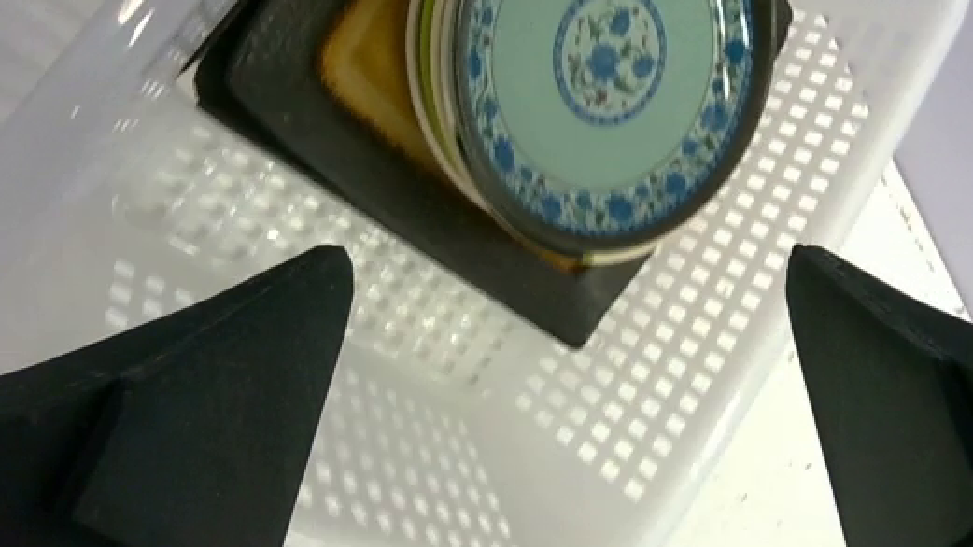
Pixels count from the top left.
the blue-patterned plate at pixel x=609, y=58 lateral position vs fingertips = 1.1 centimeters to the right
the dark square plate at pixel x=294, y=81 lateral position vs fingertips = 9.3 centimeters to the left
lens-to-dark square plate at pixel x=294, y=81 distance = 23.8 centimeters
